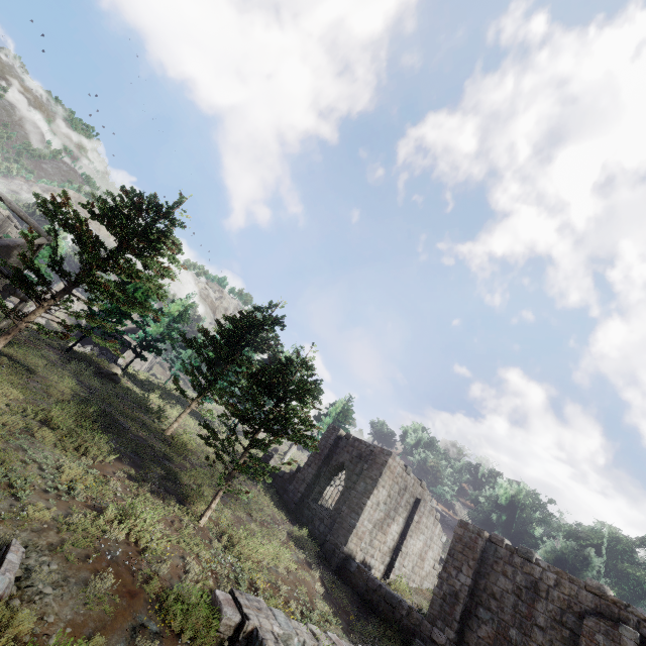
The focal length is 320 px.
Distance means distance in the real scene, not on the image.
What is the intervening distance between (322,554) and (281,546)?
3.95m

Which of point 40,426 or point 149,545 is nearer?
point 149,545

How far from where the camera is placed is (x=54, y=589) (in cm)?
605

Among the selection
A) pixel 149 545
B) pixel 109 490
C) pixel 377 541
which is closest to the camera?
pixel 149 545

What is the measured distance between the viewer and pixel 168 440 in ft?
63.6

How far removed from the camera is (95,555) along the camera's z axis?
7227 millimetres

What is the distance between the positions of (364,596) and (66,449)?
14.7 m

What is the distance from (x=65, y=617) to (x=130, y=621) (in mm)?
1260

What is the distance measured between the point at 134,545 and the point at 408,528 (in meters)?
17.9

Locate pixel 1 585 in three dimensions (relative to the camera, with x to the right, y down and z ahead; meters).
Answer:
(-5.40, 4.42, 5.43)

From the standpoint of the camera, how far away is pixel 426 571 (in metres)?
23.2

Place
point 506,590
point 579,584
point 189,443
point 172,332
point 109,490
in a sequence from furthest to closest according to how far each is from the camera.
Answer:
point 172,332
point 189,443
point 506,590
point 579,584
point 109,490

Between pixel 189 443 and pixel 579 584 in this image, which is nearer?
pixel 579 584

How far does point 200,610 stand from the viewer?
7441 millimetres

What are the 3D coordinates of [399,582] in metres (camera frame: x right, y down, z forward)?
(4.53, 15.44, 19.19)

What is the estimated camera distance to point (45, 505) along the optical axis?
8.14 m

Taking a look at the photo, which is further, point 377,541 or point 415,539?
point 415,539

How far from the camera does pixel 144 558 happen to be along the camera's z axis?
8.30 m

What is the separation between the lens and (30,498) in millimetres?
8141

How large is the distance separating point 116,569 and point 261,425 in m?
5.96

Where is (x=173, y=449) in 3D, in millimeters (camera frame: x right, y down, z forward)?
(-8382, 7084, 18062)

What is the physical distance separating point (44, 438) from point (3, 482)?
280cm

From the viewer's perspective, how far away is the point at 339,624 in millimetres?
12352
